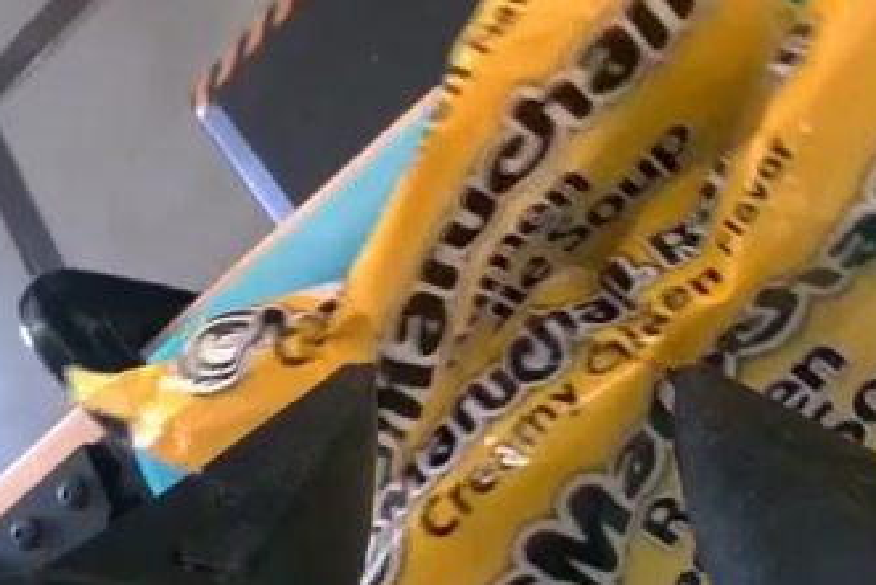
> fingertips to the packet at pixel (x=768, y=207), full move in tool frame pls
29 millimeters right; 25 millimeters up; 3 millimeters forward
